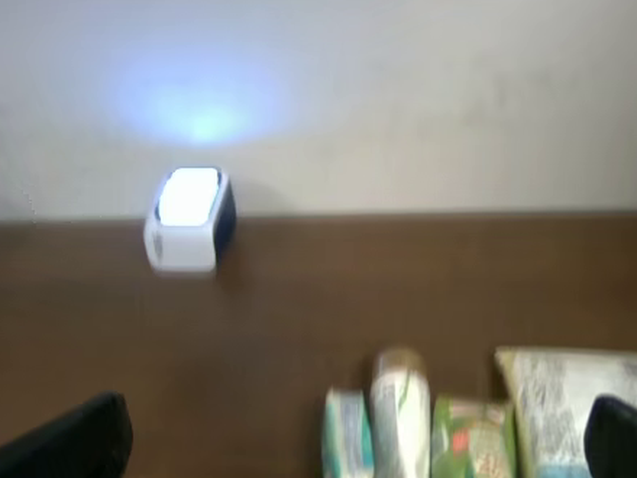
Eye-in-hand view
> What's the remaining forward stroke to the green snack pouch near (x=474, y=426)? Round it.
0.18 m.
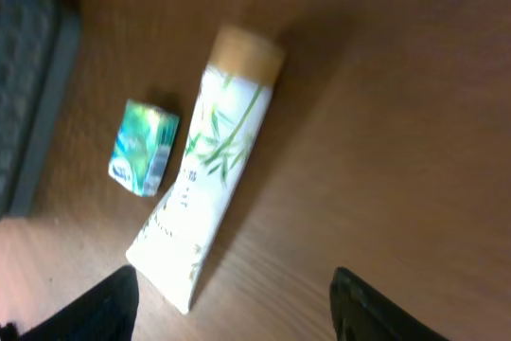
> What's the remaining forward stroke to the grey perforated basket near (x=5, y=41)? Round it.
0.32 m.
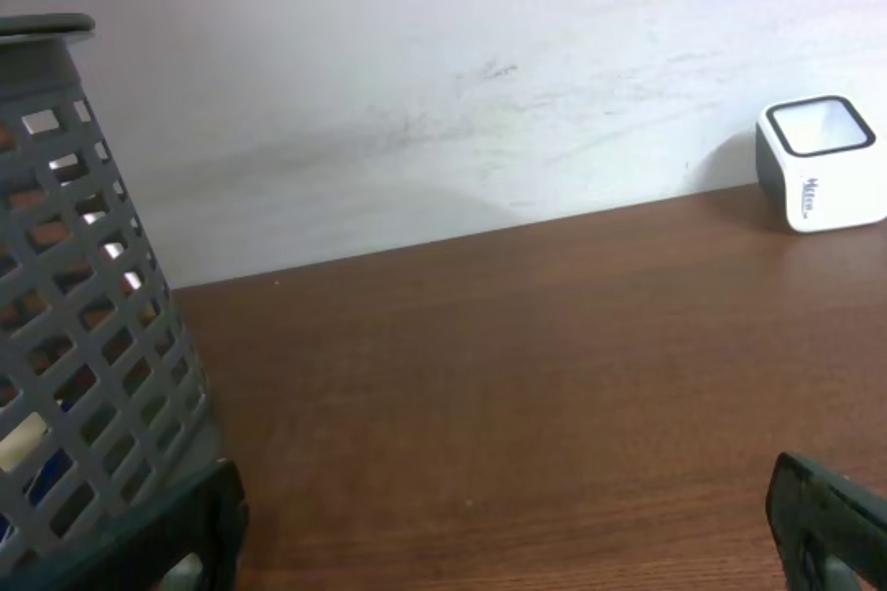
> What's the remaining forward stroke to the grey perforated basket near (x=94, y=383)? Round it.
0.16 m.
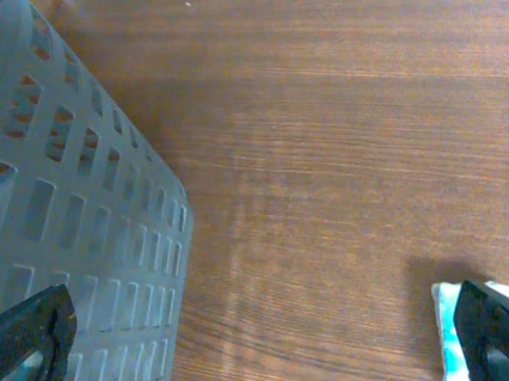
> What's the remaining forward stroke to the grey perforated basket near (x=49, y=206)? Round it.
0.07 m.
